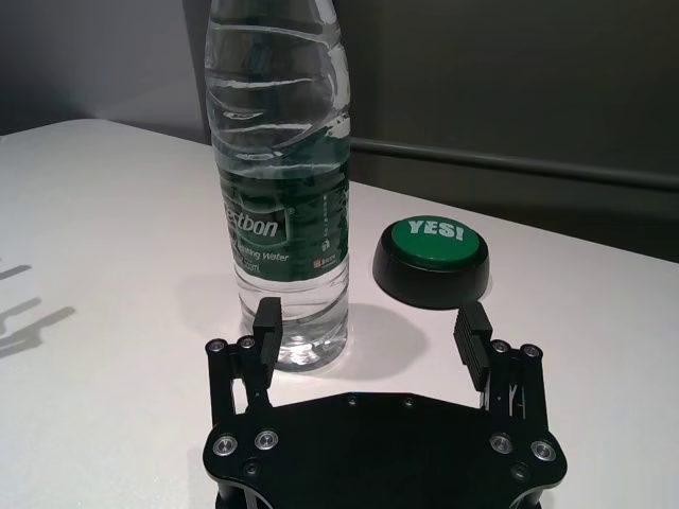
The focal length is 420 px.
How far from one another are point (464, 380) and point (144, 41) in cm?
65.0

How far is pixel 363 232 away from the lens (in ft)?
1.369

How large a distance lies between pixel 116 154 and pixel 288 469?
0.628m

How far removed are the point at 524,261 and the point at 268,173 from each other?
0.269m

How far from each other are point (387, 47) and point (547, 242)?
1.962 feet

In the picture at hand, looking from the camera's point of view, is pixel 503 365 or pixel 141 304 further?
pixel 141 304

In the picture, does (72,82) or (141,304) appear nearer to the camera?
(141,304)

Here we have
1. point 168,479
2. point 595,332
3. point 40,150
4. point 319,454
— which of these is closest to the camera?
point 319,454

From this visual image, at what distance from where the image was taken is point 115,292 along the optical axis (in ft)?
1.063

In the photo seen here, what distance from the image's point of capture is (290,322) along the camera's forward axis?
0.233 meters

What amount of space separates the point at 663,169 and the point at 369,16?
599 millimetres

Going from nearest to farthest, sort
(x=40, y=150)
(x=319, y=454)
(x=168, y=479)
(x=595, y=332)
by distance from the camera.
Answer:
(x=319, y=454), (x=168, y=479), (x=595, y=332), (x=40, y=150)

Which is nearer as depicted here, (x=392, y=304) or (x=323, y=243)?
(x=323, y=243)

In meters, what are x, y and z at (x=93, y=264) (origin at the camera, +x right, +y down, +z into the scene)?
(-0.211, 0.007, 0.357)

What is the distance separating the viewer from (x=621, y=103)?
0.696 m

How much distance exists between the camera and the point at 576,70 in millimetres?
703

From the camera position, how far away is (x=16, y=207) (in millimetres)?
452

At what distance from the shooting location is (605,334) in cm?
28.1

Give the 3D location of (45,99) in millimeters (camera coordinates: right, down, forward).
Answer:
(-551, -295, 775)

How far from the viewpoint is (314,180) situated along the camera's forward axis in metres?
0.186

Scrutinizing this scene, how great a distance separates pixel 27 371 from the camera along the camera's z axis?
0.253 meters

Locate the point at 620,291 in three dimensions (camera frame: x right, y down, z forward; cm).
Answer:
(21.9, 2.7, 32.3)

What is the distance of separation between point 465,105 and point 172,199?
0.590 m
